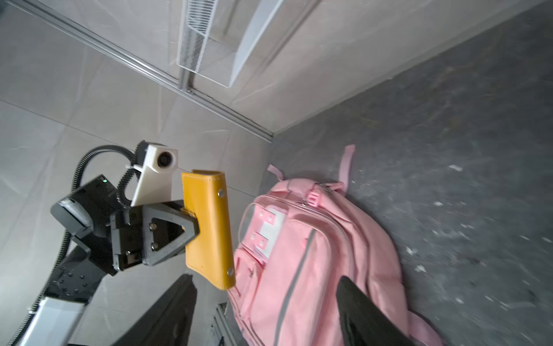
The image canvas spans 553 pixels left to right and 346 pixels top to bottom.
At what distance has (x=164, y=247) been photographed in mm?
221

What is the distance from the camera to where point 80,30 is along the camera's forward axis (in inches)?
25.75

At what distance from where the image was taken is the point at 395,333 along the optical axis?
0.197ft

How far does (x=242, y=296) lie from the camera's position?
1.529ft

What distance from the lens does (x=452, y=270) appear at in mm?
245

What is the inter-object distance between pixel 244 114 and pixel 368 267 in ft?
2.433

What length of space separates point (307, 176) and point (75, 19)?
2.916ft

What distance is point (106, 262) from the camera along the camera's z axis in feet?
0.944

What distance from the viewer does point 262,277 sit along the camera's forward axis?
42.1cm

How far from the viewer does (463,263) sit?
0.783 ft

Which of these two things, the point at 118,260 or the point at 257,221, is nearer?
the point at 118,260

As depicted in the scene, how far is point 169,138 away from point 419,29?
2.596 ft

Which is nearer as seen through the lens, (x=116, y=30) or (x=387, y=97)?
(x=387, y=97)

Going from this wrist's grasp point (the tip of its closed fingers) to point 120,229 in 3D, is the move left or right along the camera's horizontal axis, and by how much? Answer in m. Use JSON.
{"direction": "left", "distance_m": 0.160}

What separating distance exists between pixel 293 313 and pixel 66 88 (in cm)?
91.1

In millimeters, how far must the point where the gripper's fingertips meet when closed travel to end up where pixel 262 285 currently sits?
361

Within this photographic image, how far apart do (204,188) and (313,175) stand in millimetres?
411

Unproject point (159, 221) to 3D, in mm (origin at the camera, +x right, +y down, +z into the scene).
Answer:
(-127, 55, 234)

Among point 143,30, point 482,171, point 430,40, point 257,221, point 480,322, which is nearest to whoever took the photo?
point 480,322

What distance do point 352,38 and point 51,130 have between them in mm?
901

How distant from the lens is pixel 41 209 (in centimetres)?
59.2

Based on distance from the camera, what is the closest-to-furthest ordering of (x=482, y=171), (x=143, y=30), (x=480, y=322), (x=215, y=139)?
(x=480, y=322), (x=482, y=171), (x=143, y=30), (x=215, y=139)

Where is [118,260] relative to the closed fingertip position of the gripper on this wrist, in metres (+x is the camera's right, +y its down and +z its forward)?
(-0.163, 0.041, 0.122)

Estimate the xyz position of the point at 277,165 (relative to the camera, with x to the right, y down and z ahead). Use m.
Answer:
(0.047, -0.024, 0.759)

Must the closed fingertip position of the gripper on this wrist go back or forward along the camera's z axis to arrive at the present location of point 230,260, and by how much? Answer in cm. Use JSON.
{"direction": "forward", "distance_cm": 9.3}

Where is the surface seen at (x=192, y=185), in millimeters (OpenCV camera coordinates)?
(-76, 13, 202)
